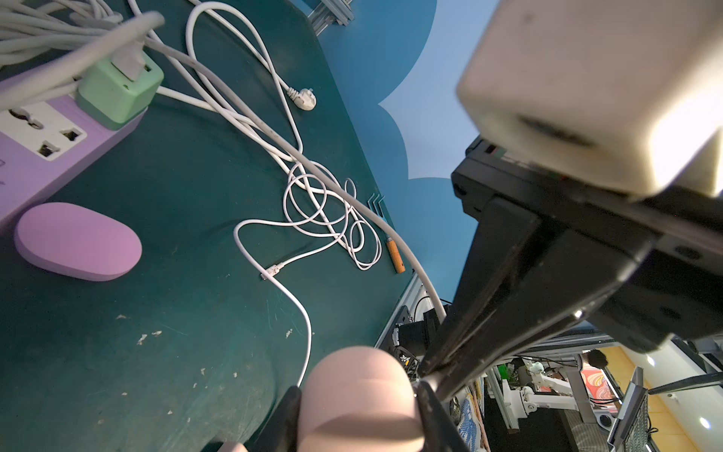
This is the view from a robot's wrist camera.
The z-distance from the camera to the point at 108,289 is 7.3 in.
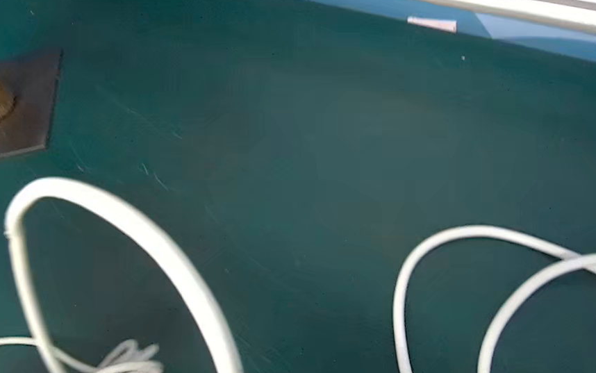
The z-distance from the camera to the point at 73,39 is 21.4 in.
